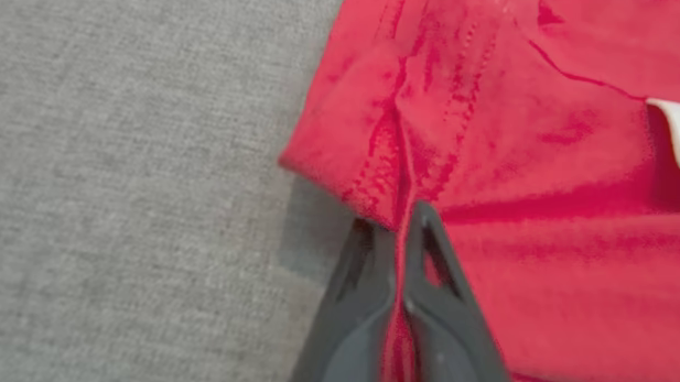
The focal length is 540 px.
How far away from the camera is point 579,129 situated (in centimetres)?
12.2

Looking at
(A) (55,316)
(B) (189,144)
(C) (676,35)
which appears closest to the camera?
(A) (55,316)

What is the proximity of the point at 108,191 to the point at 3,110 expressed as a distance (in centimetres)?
3.3

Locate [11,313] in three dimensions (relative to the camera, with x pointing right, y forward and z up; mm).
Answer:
(-58, 103, -22)

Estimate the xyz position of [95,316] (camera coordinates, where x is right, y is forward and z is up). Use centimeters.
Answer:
(-4.4, 10.4, -2.3)

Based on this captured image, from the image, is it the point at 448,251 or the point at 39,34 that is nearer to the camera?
the point at 448,251

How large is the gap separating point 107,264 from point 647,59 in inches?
5.61

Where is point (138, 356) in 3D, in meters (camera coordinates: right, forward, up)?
(-0.035, 0.101, -0.029)

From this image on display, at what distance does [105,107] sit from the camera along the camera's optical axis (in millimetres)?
130

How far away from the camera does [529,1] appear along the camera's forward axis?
14.8 cm

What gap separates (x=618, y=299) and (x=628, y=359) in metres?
0.012

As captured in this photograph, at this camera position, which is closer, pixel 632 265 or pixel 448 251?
pixel 448 251

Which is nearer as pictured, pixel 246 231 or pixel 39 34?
pixel 246 231

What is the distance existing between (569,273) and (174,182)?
0.280 feet

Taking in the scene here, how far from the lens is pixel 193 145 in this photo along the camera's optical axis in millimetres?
126

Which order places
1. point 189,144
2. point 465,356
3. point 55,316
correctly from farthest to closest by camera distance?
point 189,144
point 55,316
point 465,356

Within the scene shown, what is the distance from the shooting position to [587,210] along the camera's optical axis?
115 mm

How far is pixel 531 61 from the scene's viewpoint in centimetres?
13.0

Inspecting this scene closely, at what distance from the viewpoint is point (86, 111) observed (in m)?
0.129

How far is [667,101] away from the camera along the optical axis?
0.129 meters

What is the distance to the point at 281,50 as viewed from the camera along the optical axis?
14.7 centimetres

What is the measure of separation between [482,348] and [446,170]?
0.050m

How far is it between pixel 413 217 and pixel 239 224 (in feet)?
0.130
